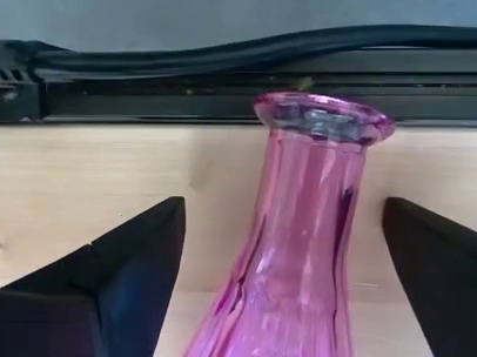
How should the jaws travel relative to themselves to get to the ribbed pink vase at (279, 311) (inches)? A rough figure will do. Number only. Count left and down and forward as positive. [0, 0, -1]
